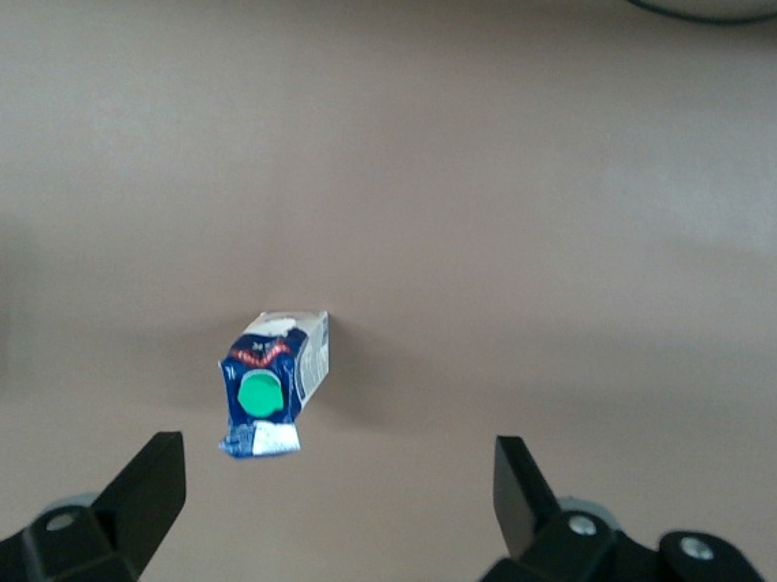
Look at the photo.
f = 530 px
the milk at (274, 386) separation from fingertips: 245 mm.
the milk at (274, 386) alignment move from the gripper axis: 66 mm to the left; 64 mm down.
